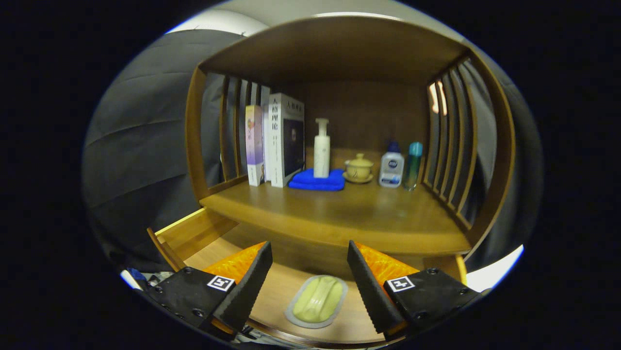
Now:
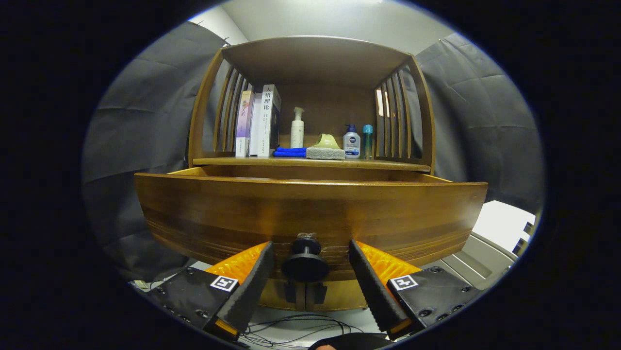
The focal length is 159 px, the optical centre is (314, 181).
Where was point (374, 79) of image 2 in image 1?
[425, 74]
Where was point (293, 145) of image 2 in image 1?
[316, 168]
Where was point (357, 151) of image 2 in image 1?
[397, 180]
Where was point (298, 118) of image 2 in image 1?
[321, 133]
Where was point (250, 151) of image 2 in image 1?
[266, 178]
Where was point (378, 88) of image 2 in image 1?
[432, 86]
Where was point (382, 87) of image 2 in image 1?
[437, 86]
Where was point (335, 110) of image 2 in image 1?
[376, 115]
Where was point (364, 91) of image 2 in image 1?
[412, 89]
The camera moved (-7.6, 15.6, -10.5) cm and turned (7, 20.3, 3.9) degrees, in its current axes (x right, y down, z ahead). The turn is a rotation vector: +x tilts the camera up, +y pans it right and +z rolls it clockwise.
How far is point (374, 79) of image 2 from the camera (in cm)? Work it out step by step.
In image 1: (425, 74)
Lens distortion: too large to triangulate
Depth by eye ≈ 46.7 cm
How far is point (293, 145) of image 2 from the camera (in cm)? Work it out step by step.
In image 1: (316, 168)
Lens distortion: too large to triangulate
Depth by eye ≈ 51.3 cm
